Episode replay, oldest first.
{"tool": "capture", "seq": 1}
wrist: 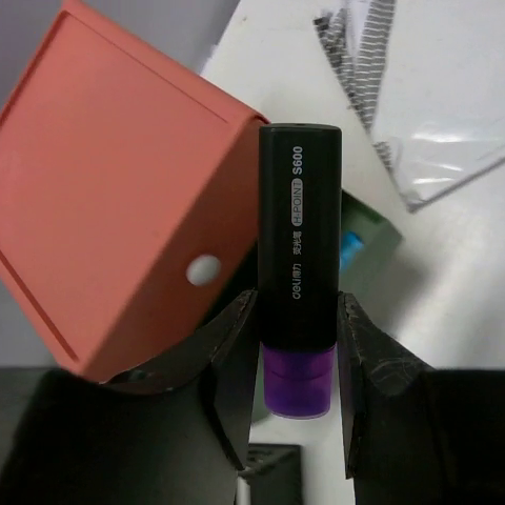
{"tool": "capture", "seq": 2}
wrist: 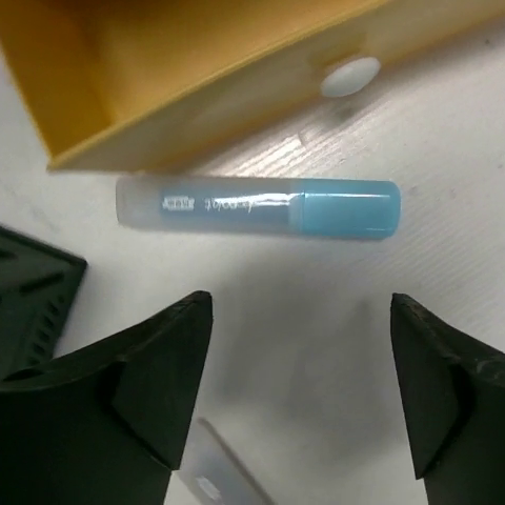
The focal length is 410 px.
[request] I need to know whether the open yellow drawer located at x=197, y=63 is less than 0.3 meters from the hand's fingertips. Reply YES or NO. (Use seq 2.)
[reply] YES
